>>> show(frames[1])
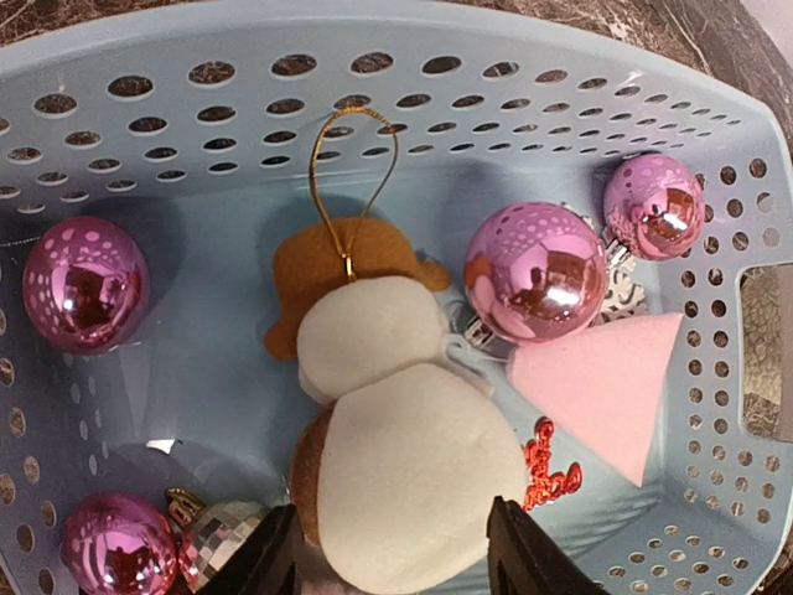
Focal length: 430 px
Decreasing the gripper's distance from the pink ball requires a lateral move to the right.
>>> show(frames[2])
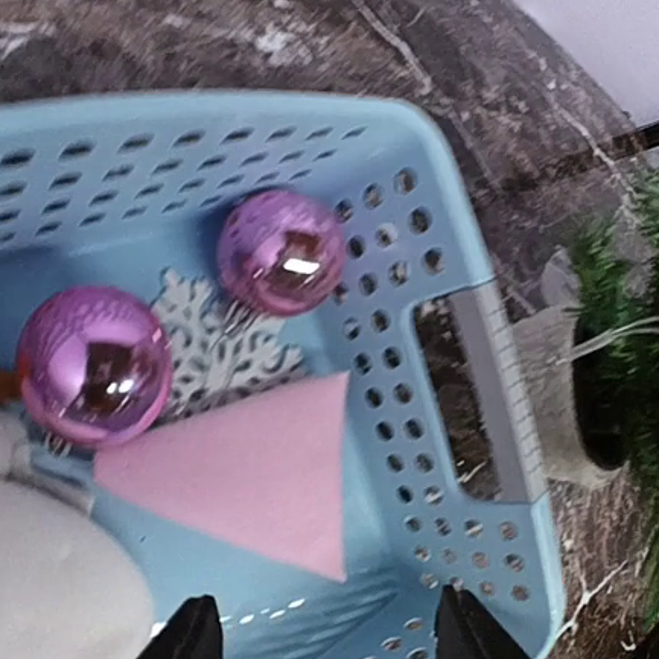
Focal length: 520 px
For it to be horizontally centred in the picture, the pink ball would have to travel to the right.
